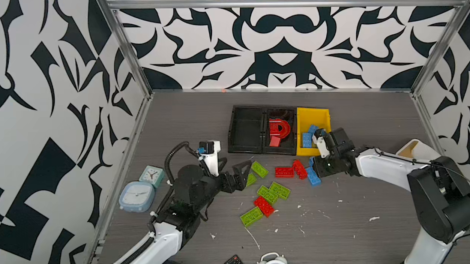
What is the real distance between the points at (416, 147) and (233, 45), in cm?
76.4
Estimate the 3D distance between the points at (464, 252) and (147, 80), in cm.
131.2
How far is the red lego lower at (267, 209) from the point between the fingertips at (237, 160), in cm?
19.2
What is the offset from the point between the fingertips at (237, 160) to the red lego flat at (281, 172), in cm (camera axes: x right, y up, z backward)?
13.3, -6.1, -14.9
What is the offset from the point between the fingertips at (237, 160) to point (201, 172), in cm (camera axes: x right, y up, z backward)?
-6.2, -0.2, 18.0
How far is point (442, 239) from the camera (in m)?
0.500
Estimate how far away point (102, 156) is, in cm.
96.3
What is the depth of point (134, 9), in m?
0.989
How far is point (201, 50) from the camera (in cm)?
112.5
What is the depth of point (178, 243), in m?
0.594
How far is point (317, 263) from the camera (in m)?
0.808
